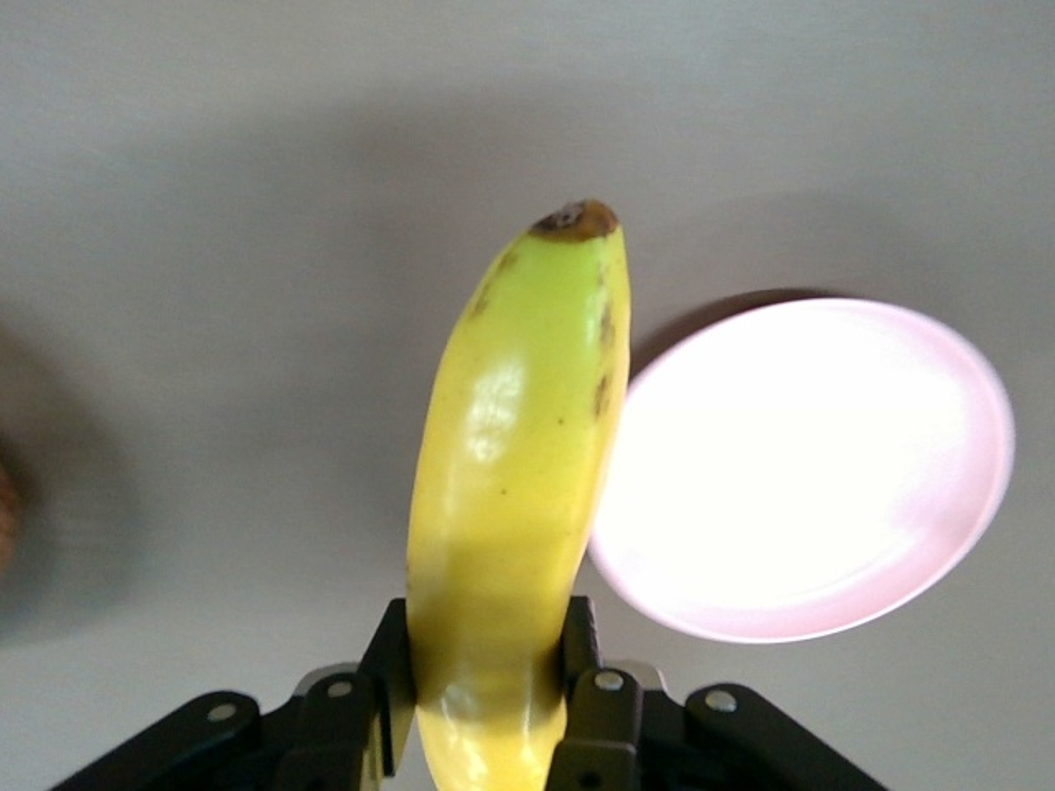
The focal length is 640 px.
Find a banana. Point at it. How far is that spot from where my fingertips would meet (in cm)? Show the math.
Where the fingertips would meet: at (489, 630), depth: about 16.4 cm
Banana: at (529, 388), depth: about 10.8 cm
Forward = object depth - fingertip depth = 10.8 - 16.4 = -5.6 cm
Right of the fingertips: about 1.1 cm
Down from the fingertips: about -6.1 cm
Total distance = sqrt(forward^2 + right^2 + down^2) = sqrt((-5.6)^2 + 1.1^2 + (-6.1)^2) = 8.4 cm
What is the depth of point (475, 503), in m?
0.116
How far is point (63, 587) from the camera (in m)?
0.376
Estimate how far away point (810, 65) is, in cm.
24.5
